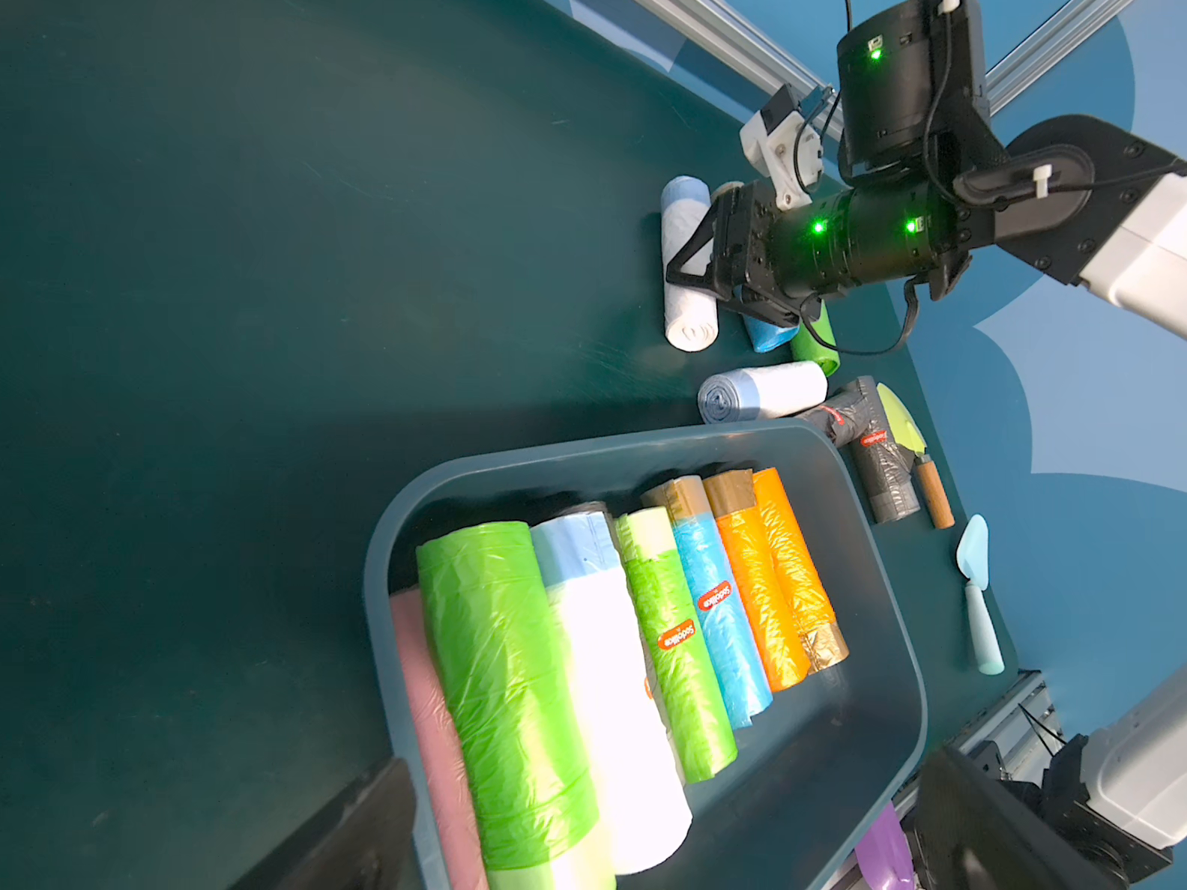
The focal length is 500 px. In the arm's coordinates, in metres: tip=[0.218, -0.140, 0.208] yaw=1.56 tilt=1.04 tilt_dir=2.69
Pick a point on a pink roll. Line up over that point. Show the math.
Pink roll: pixel (430, 715)
Spot straight below the gripper: (460, 743)
Offset right in the picture ≈ -0.006 m
Offset up in the picture ≈ 0.009 m
Picture right, in the arm's axes = (cos(yaw), sin(yaw)) = (cos(1.56), sin(1.56)) = (0.011, 1.000)
Picture up, in the arm's axes = (-sin(yaw), cos(yaw)) = (-1.000, 0.011)
Move = offset right × picture right + offset up × picture up = -0.006 × (0.011, 1.000) + 0.009 × (-1.000, 0.011) = (-0.009, -0.006) m
Target = tip + move = (0.218, -0.140) + (-0.009, -0.006) = (0.209, -0.146) m
Distance to move = √((-0.009)² + (-0.006)²) = 0.011 m
Lined up already (within 0.02 m)? 0.011 < 0.02, so yes
